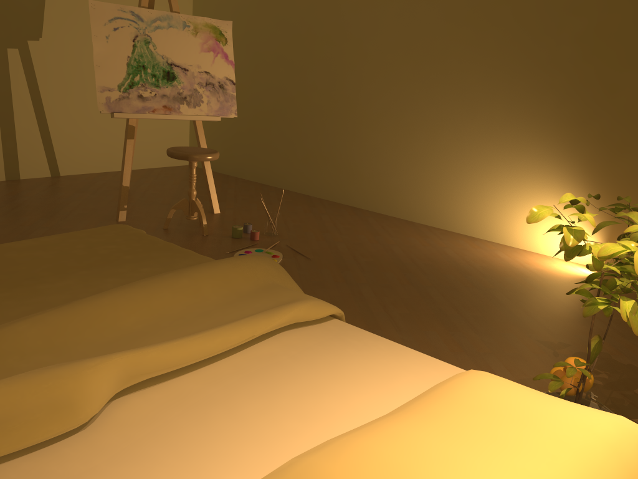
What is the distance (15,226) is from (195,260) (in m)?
2.18

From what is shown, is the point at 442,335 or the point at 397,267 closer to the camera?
the point at 442,335

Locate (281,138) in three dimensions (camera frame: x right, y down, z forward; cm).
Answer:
(-37, -98, 540)

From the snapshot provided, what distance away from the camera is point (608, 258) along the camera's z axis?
1.17m

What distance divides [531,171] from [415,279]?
143 cm

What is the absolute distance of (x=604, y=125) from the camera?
12.1 feet

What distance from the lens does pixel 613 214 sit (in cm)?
374

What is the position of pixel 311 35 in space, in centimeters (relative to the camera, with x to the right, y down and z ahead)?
(-7, -184, 498)

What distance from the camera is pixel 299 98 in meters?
5.18

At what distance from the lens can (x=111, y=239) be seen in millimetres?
2143

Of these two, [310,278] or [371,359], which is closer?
[371,359]

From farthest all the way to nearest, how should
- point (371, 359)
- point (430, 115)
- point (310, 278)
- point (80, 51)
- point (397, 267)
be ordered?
point (80, 51), point (430, 115), point (397, 267), point (310, 278), point (371, 359)

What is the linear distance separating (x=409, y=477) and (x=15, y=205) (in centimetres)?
402

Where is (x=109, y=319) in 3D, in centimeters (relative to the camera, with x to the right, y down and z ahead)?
(-54, 20, 142)

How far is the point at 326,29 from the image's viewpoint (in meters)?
4.87

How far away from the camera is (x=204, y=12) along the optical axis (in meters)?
5.73

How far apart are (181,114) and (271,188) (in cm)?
159

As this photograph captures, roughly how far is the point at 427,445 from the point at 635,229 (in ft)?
2.38

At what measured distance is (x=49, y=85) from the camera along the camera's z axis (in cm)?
484

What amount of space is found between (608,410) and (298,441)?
39.5 inches

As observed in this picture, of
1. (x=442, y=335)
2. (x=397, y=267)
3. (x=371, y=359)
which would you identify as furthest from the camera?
(x=397, y=267)

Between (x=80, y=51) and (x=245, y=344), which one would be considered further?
(x=80, y=51)

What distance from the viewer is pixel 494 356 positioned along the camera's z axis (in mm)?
2424
